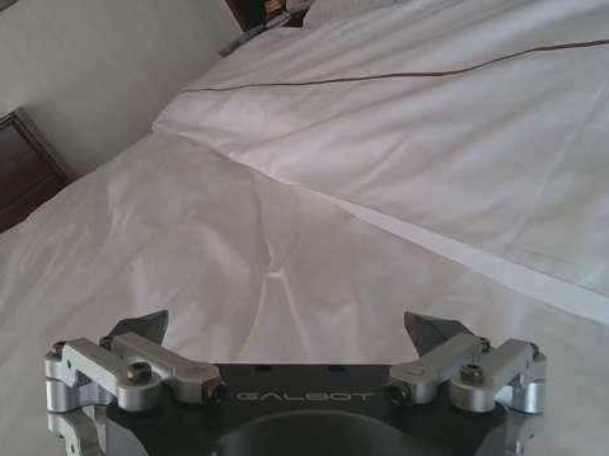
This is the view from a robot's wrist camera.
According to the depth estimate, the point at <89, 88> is 3121 mm from the camera.
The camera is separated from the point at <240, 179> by 841 mm.
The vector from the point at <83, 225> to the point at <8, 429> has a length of 567 mm.
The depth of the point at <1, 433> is 544 mm.
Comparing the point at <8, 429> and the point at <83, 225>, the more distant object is the point at <83, 225>.
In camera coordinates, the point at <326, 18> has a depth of 1533 mm.
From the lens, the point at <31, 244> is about 1116 mm away.
